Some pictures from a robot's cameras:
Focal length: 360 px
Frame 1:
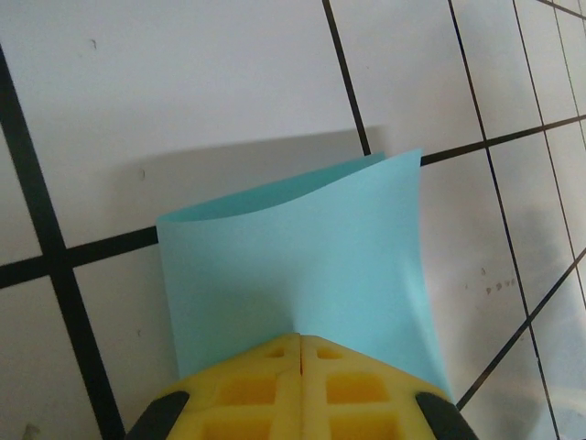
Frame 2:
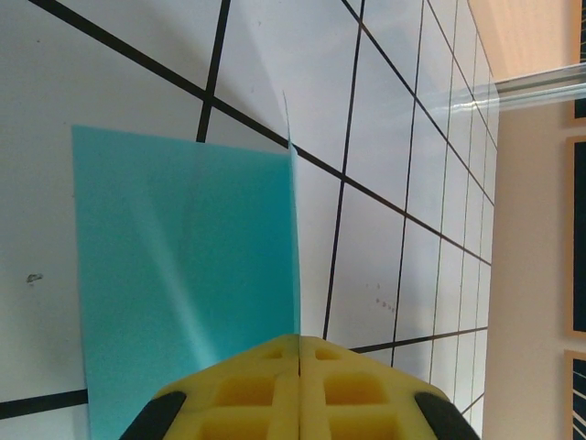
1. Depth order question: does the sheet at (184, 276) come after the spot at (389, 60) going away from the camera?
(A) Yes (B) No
(B)
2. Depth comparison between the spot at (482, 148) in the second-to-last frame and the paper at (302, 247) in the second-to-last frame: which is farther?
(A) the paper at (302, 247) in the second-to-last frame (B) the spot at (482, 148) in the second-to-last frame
(B)
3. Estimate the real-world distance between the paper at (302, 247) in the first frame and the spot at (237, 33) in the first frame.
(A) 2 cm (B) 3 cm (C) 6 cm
(C)
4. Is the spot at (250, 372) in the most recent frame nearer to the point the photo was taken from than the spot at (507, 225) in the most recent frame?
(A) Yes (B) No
(A)
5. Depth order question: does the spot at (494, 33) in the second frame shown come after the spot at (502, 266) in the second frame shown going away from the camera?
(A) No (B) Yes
(A)
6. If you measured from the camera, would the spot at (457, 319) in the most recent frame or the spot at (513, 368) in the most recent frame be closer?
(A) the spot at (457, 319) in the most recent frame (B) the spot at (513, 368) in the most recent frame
(A)
